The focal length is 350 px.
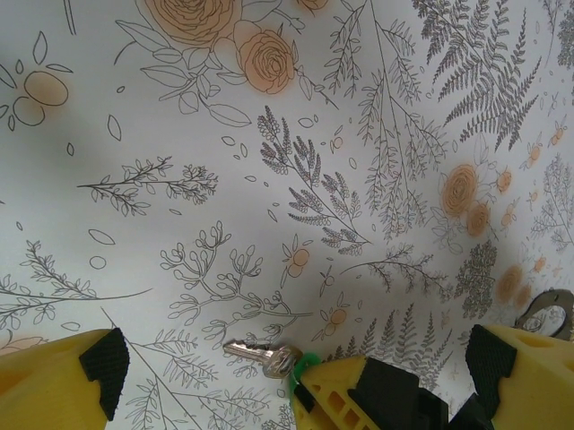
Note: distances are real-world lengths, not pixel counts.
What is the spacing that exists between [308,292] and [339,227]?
0.142ft

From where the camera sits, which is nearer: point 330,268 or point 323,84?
point 323,84

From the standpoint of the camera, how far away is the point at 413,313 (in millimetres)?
271

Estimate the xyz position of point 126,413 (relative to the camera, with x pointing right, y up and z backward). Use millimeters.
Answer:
(-82, -99, -173)

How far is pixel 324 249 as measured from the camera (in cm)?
20.8

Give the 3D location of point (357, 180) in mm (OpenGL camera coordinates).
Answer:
(40, 21, -206)

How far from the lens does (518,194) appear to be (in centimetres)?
30.2

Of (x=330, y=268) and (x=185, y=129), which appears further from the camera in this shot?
(x=330, y=268)

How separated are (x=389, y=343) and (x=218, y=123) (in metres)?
0.21

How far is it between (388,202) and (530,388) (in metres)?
0.16

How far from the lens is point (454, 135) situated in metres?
0.24

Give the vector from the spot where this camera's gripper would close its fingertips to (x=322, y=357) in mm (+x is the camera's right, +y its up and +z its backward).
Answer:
(20, -61, -140)

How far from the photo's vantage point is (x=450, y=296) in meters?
0.29

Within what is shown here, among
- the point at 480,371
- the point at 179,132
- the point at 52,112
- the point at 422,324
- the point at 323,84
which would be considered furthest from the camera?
the point at 422,324

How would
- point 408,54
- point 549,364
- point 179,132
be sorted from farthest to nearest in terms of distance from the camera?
1. point 408,54
2. point 179,132
3. point 549,364

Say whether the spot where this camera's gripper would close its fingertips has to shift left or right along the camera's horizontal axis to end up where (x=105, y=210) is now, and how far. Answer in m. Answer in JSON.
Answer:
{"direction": "left", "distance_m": 0.078}

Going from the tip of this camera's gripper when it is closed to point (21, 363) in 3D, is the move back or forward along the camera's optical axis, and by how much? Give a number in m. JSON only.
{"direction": "back", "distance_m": 0.022}

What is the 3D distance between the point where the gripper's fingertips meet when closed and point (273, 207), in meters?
0.10

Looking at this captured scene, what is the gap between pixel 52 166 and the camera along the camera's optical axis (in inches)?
5.11

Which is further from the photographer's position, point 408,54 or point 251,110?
point 408,54

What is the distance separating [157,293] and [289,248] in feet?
0.23

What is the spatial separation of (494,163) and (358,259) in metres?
0.14

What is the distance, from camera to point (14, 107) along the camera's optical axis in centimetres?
12.0

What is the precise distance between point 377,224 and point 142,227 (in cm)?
14.1

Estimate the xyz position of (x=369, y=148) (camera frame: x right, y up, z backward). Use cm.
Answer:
(4.7, 3.9, -20.4)

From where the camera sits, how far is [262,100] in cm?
16.4

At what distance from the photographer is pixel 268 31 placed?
0.16 meters
